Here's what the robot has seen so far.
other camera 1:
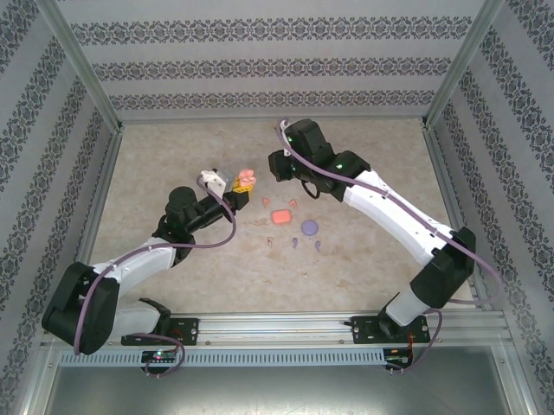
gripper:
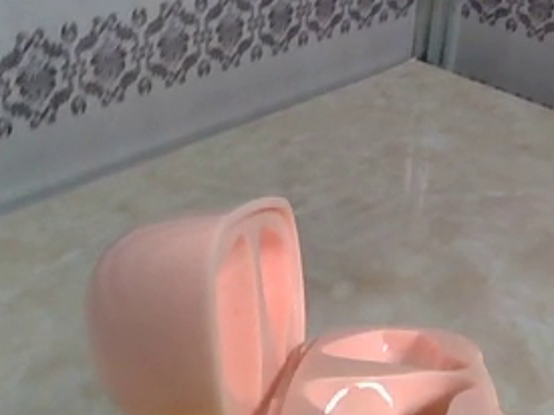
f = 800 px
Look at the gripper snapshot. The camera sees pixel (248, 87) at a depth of 73 centimeters.
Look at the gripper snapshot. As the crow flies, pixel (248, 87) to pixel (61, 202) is 22 centimeters.
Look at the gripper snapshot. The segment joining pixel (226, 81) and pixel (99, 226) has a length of 22 centimeters.
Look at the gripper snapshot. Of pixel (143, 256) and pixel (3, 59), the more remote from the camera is pixel (3, 59).
